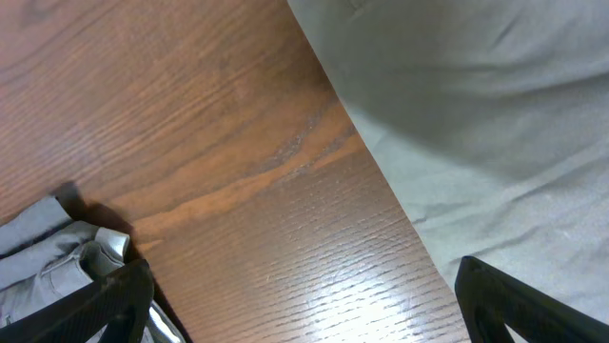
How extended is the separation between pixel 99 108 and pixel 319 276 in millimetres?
230

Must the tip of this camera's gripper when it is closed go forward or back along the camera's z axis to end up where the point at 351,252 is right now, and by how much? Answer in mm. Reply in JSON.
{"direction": "forward", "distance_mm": 108}

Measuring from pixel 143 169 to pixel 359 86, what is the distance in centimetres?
18.4

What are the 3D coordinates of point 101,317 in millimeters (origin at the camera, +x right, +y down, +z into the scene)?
(-50, 37, 76)

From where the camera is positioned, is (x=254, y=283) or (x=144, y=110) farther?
(x=144, y=110)

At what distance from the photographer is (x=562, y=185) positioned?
0.506 ft

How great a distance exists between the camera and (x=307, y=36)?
7.97 inches

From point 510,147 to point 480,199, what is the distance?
31 mm

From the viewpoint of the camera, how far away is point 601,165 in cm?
14.7

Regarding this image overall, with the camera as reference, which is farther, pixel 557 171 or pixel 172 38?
pixel 172 38

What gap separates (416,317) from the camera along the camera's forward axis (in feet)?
0.63

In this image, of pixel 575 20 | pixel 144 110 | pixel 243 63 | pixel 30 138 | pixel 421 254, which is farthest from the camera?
pixel 30 138

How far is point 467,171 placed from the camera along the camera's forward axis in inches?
6.56

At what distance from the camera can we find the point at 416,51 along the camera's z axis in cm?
17.6

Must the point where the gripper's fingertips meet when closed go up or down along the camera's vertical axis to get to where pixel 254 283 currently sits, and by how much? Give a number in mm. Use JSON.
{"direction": "down", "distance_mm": 48}

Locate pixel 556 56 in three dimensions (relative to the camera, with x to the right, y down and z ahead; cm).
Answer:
(12.4, -5.5, 14.9)

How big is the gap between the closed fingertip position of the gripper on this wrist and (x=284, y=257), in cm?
12.7

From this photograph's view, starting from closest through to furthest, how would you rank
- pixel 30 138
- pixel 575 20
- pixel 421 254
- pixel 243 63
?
pixel 575 20 < pixel 421 254 < pixel 243 63 < pixel 30 138

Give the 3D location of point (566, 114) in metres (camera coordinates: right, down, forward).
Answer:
(0.130, -0.027, 0.150)

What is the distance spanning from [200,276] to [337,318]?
0.360 feet

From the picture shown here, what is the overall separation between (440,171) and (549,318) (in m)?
0.12

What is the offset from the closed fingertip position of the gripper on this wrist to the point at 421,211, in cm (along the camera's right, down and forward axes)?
(7.0, -1.1, 8.6)

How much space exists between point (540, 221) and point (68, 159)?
1.176 ft

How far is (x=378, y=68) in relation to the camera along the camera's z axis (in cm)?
18.5

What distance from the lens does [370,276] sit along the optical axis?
20.0 centimetres

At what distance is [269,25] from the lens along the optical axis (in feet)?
0.70

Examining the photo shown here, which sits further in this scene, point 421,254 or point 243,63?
point 243,63
